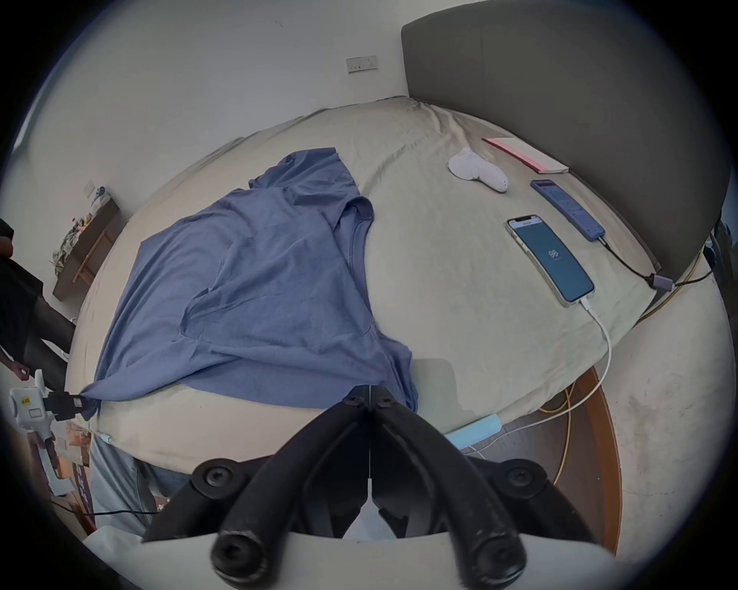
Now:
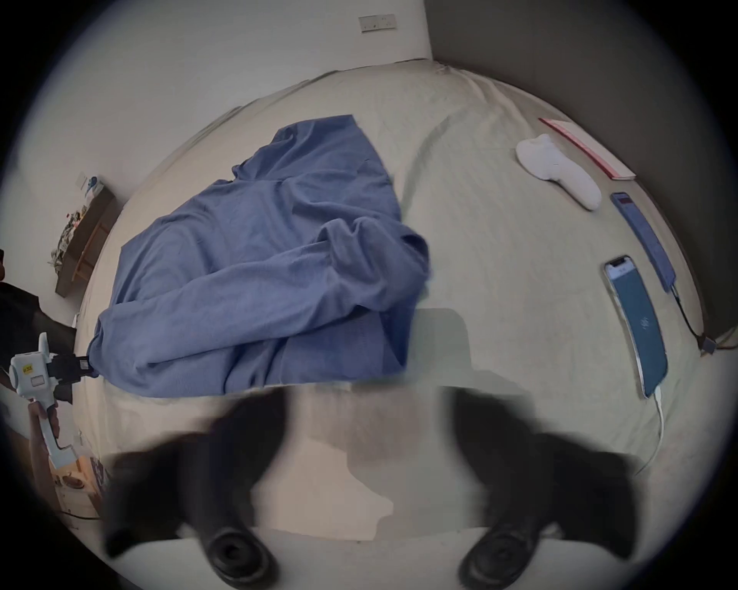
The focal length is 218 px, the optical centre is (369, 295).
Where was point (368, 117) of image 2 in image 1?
[347, 149]
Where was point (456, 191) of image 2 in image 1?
[397, 190]
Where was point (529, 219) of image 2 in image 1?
[446, 201]
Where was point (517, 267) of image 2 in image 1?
[431, 224]
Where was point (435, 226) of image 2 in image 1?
[380, 208]
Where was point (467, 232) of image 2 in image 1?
[400, 210]
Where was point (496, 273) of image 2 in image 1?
[416, 228]
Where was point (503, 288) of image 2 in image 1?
[419, 234]
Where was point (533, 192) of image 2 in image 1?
[454, 186]
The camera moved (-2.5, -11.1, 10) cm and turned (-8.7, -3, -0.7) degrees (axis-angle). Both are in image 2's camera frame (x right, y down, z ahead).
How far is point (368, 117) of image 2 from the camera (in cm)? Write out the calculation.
In image 1: (347, 149)
Lens distortion: too large to triangulate
Depth ≈ 31.6 cm
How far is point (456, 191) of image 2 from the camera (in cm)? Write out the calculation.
In image 1: (397, 190)
Lens distortion: too large to triangulate
Depth ≈ 20.1 cm
